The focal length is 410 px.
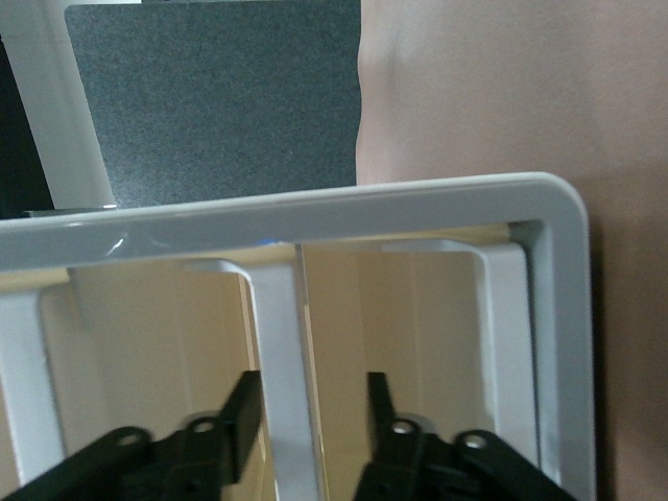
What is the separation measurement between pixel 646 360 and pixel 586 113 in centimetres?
6.8

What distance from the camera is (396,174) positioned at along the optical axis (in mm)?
332

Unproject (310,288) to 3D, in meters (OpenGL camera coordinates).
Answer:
(-0.010, -0.013, -0.154)

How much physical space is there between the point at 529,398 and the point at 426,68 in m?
0.196

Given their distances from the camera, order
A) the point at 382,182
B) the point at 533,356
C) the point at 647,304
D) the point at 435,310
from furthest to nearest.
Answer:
the point at 382,182 → the point at 435,310 → the point at 533,356 → the point at 647,304

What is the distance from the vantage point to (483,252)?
11.3 cm

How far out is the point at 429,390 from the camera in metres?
0.164

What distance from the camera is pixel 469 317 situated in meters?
0.133

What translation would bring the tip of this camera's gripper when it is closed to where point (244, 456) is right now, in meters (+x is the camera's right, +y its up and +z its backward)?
(-0.022, -0.008, 0.024)

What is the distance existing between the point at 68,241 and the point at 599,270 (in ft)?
0.453

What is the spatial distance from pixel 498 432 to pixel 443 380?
1.42 inches

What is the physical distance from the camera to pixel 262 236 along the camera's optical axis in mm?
97

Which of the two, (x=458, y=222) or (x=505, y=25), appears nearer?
(x=458, y=222)

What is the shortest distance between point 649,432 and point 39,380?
156mm

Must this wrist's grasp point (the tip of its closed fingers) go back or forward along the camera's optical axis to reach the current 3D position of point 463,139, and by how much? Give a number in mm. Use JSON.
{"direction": "forward", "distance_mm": 32}

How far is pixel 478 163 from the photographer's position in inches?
7.21

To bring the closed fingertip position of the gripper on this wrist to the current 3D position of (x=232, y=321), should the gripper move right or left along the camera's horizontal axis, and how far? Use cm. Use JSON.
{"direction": "left", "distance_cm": 2.7}

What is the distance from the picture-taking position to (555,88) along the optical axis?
0.413ft

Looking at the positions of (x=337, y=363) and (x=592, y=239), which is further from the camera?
(x=337, y=363)

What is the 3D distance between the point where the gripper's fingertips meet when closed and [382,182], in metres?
0.259

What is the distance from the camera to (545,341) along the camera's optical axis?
114 mm

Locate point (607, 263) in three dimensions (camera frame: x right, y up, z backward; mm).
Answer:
(75, -2, -110)

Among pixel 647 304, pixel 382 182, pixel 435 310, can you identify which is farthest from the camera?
pixel 382 182

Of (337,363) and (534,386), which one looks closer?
(534,386)

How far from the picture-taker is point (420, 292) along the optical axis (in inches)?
5.93

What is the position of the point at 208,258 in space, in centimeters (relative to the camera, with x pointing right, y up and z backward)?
(-3.3, -0.1, -10.3)

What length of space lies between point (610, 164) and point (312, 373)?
0.320 feet
